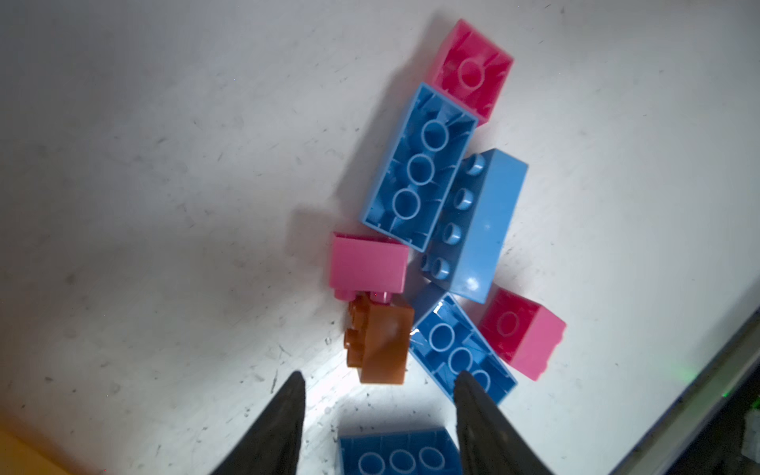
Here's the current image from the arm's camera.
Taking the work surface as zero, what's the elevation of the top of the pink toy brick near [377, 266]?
31 millimetres
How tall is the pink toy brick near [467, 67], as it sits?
24 millimetres
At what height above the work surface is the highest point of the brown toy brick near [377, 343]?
32 millimetres
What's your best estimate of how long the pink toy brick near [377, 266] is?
31 millimetres
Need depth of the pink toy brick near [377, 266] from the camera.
110 millimetres
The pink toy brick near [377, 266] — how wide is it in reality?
21 millimetres
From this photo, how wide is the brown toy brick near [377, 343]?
30 millimetres
